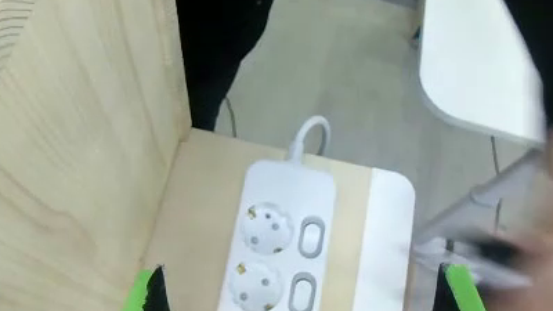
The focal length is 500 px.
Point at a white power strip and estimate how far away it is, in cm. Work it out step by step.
Position in the image: (271, 289)
Opposite edges: (226, 277), (321, 292)
Span in pixels = √((321 − 226)² + (292 − 277)²) = 96 px
Real span ≈ 6.7 cm
Distance from the camera = focal length × real span / span in pixels = 500 × 6.7 / 96 = 34.9 cm
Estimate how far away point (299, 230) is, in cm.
35.7
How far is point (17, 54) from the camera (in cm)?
13.0
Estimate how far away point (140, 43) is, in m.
0.24
